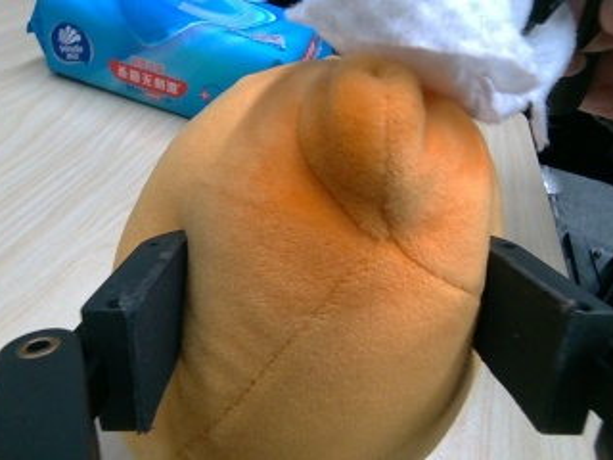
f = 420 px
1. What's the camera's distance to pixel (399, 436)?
7.6 centimeters
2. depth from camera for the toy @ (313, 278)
7.0 centimeters
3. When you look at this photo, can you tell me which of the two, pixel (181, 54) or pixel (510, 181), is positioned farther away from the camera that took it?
pixel (510, 181)
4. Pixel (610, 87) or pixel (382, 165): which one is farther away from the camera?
pixel (610, 87)
